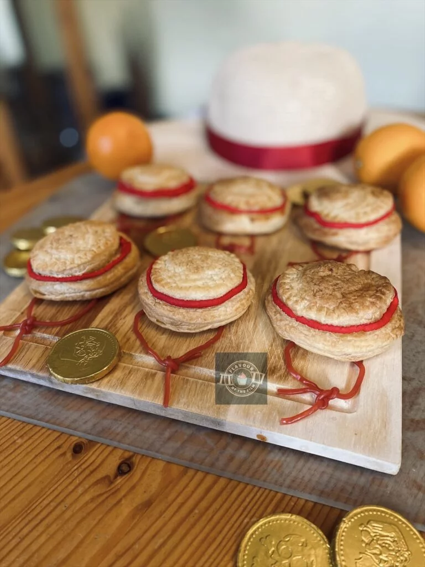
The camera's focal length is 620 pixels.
Looking at the gold chocolate coin at pixel (84, 356) and the orange fruit at pixel (118, 143), the camera sits closer to the gold chocolate coin.
A straight line from the gold chocolate coin at pixel (84, 356) to the golden brown puff pastry at pixel (335, 310) would be 15.8 cm long.
From where the picture was taken, the golden brown puff pastry at pixel (335, 310) is about 37.5 cm away.
Between the point at (274, 371) and the point at (251, 249), the greater distance from the camera belongs to the point at (251, 249).
The distance from the camera to the point at (83, 190) is 60.1 cm.
